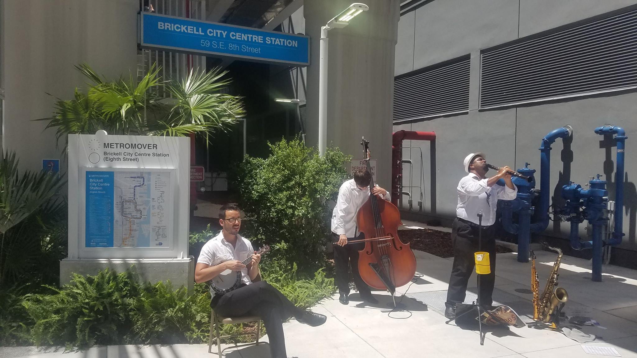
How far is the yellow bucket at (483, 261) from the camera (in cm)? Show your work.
Opposite edges: (482, 251), (482, 274)
True size ≈ 21.8 cm
Apparent size = 274 - 251 = 23 px
Focal length ≈ 480 px
Depth = focal length × true size / apparent size = 480 × 21.8 / 23 = 455.0 cm
